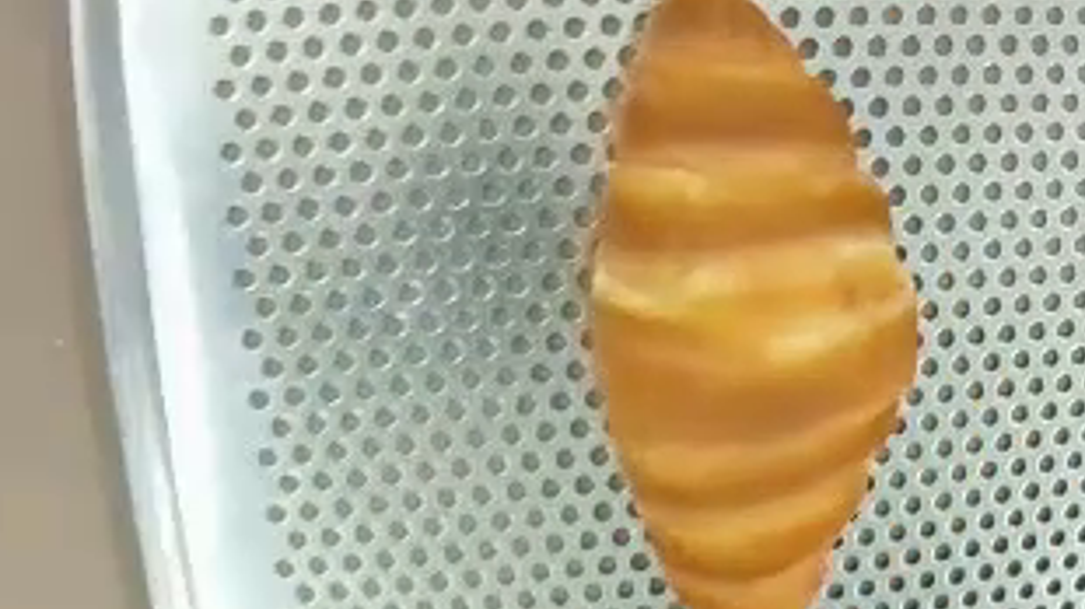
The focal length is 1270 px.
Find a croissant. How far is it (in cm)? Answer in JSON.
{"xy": [754, 323], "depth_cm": 24.5}
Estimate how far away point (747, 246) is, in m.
0.245
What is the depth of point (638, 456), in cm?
26.4
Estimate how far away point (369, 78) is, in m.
0.269
